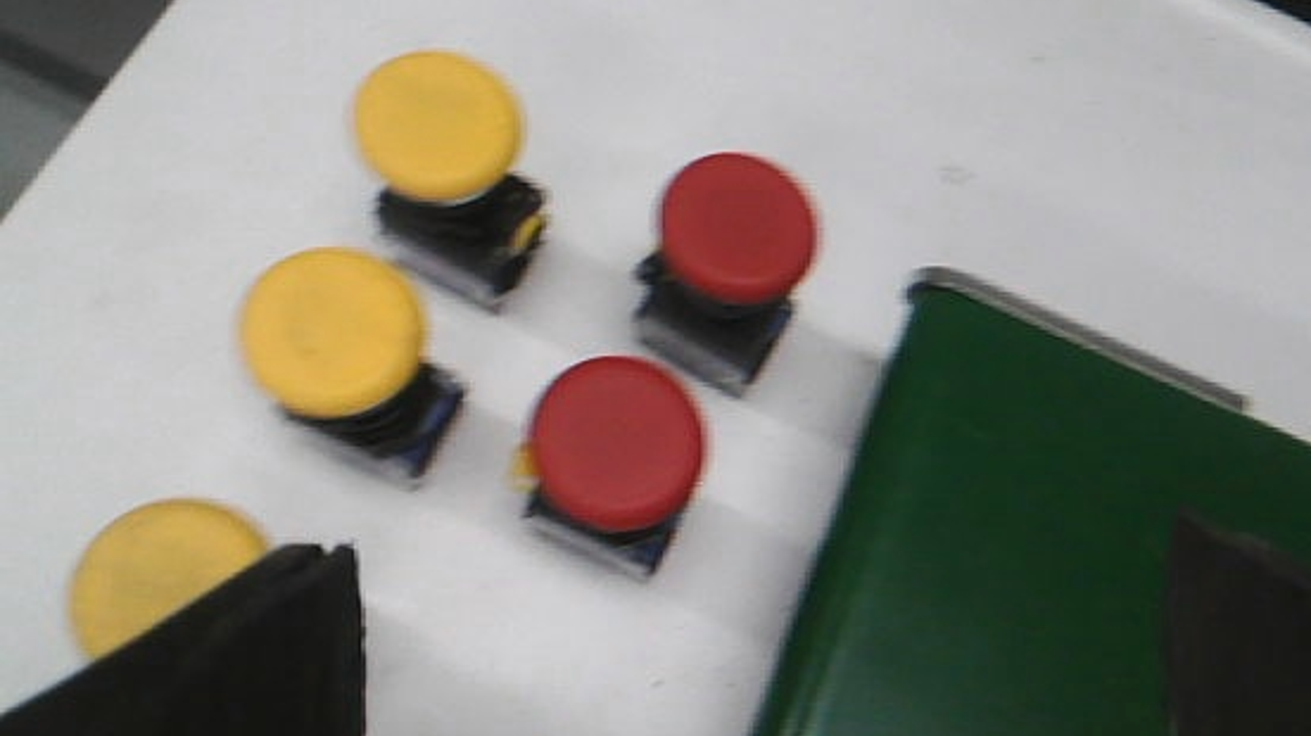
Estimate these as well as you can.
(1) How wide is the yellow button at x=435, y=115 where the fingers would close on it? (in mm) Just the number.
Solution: 38
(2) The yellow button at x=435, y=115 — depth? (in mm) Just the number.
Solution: 268
